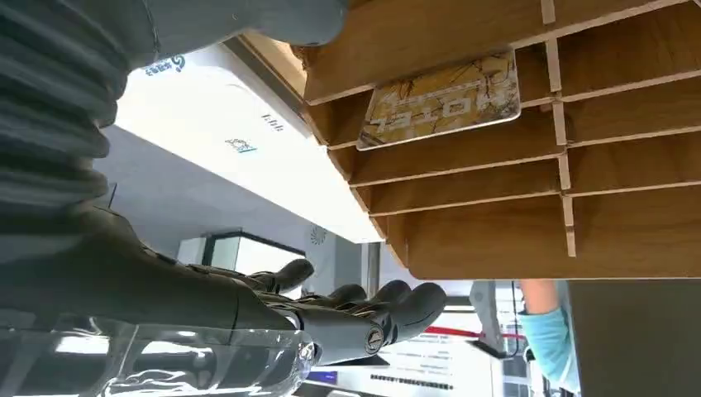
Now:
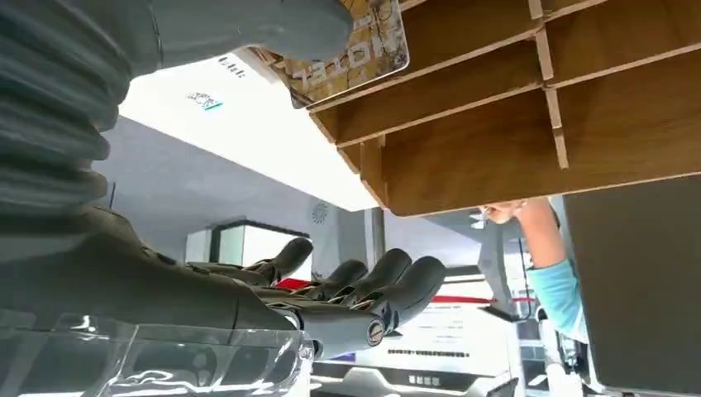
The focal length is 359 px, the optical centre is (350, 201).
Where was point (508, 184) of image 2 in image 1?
[520, 263]
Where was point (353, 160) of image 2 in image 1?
[381, 226]
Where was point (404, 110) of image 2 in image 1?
[434, 194]
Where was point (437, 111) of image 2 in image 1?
[465, 200]
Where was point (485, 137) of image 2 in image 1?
[501, 216]
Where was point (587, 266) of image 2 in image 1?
[584, 337]
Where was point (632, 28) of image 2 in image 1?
[638, 157]
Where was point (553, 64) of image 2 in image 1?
[571, 179]
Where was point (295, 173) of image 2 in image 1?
[308, 207]
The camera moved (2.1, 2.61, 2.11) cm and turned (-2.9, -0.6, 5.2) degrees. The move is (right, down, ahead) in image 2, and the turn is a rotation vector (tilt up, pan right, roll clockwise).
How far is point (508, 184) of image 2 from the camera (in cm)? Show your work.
In image 1: (520, 263)
Lens distortion: small
Corrected for the turn = (520, 263) rotated by (2.9, 0.6, -5.2) degrees = (528, 229)
Parallax in y = 229 - 184 = 45 px
Pixels from centre = 229 - 201 = 28 px
Depth = (focal length · move down - pixels from centre · move ahead) / parallax = (359 · 2.61 - 28 · 2.11) / 45 = (936.99 - 59.08) / 45 = 877.91 / 45 = 19.5 cm
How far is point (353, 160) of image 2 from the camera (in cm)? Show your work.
In image 1: (381, 226)
Lens distortion: small
Corrected for the turn = (381, 226) rotated by (2.9, 0.6, -5.2) degrees = (386, 205)
Parallax in y = 205 - 160 = 45 px
Pixels from centre = 205 - 201 = 4 px
Depth = (focal length · move down - pixels from centre · move ahead) / parallax = (359 · 2.61 - 4 · 2.11) / 45 = (936.99 - 8.44) / 45 = 928.55 / 45 = 20.6 cm
